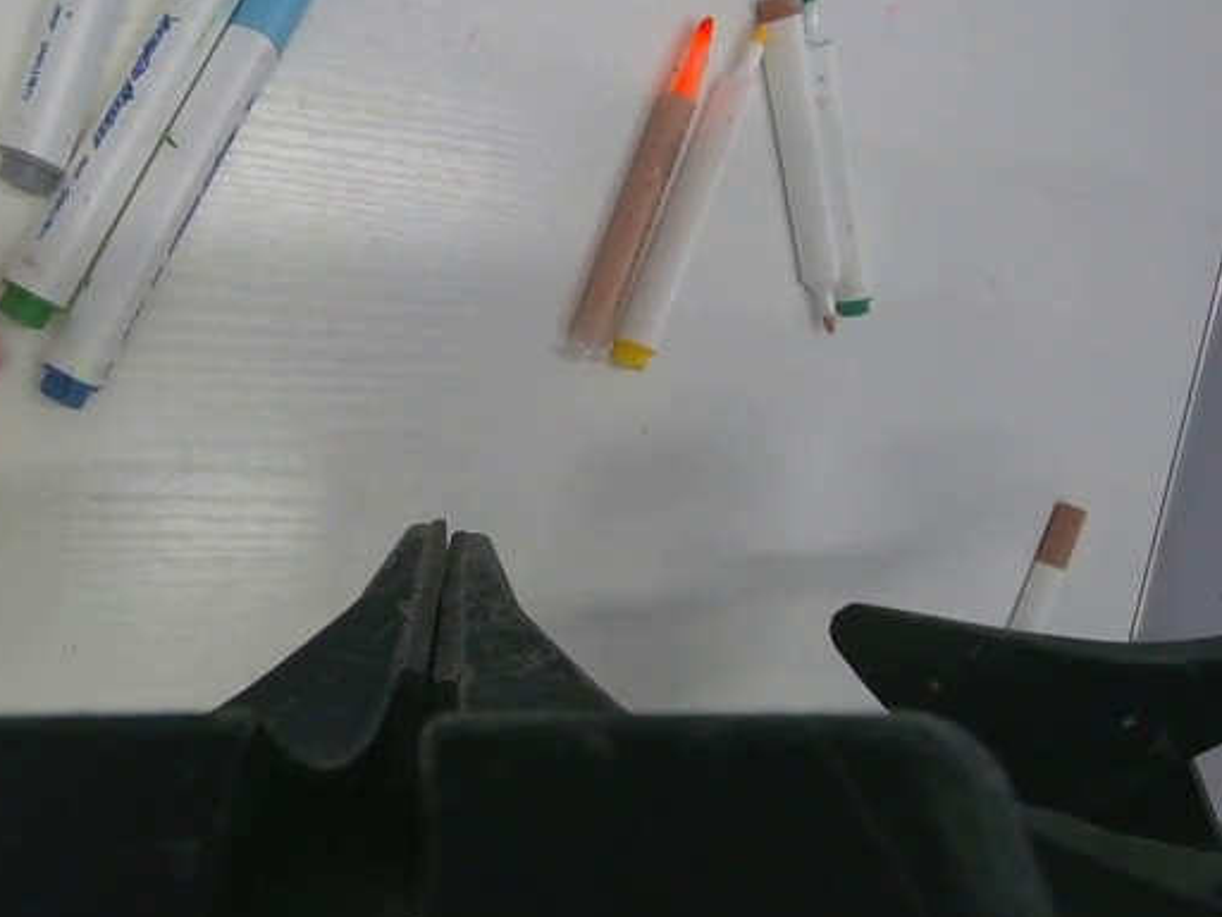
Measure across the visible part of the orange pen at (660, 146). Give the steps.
True size ~ 10.4 cm
Endpoints: (585, 357), (706, 19)
Size in pixels = sqrt((706 - 585)**2 + (357 - 19)**2) = 359 px
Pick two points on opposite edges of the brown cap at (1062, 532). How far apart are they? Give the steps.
True size ~ 2.9 cm
Endpoints: (1051, 564), (1071, 508)
Size in pixels = sqrt((1071 - 1051)**2 + (564 - 508)**2) = 59 px
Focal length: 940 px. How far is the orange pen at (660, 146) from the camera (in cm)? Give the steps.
Distance = focal length * true size / size in pixels = 940 * 10.4 / 359 = 27.2 cm
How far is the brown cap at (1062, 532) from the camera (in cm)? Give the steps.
Distance = focal length * true size / size in pixels = 940 * 2.9 / 59 = 46.2 cm
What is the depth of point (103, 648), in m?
0.23
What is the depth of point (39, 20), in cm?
19.1
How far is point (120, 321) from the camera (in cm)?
20.3
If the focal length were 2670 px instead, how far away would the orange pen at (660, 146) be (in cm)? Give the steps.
Distance = focal length * true size / size in pixels = 2670 * 10.4 / 359 = 77.3 cm
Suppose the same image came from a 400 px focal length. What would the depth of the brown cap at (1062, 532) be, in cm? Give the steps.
Distance = focal length * true size / size in pixels = 400 * 2.9 / 59 = 19.7 cm
